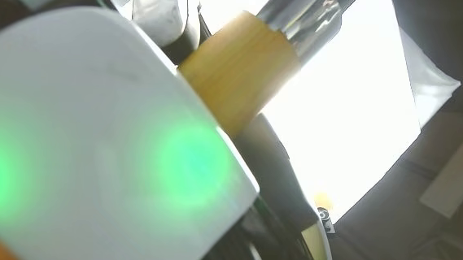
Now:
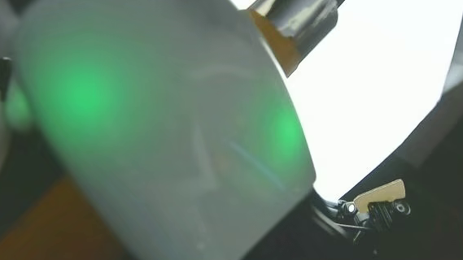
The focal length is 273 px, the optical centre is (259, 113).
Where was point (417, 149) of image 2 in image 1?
[447, 196]
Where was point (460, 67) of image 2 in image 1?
[427, 98]
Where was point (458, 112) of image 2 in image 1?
out of view
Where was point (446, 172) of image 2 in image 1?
out of view
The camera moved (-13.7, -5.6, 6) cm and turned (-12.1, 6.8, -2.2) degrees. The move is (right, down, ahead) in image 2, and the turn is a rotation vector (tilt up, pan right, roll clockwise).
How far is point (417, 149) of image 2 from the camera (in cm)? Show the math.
Same point in image 1: (447, 196)
Lens distortion: too large to triangulate
Depth ≈ 210.2 cm
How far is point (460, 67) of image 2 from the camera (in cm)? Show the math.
Same point in image 1: (427, 98)
Lens distortion: too large to triangulate
Depth ≈ 61.8 cm
